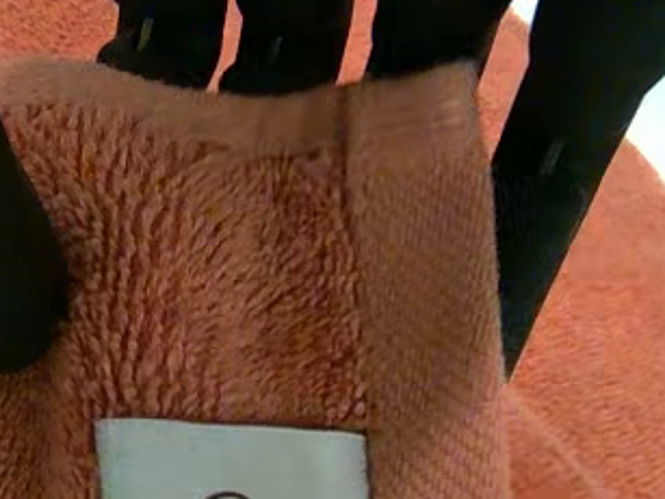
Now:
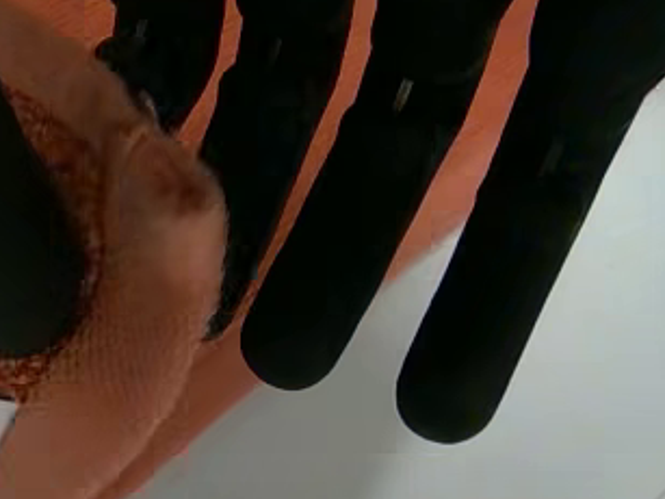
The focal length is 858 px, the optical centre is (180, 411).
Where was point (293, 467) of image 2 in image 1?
out of view
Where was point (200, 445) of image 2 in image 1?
out of view
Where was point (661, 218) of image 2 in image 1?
out of view
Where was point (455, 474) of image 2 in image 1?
out of view
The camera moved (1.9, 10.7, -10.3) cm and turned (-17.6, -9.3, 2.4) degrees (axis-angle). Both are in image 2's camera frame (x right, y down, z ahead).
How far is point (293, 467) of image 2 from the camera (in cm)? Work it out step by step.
In image 1: out of view, so can't triangulate
Depth ≈ 19.4 cm
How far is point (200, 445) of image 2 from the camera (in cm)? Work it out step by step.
In image 1: out of view, so can't triangulate
Depth ≈ 18.7 cm
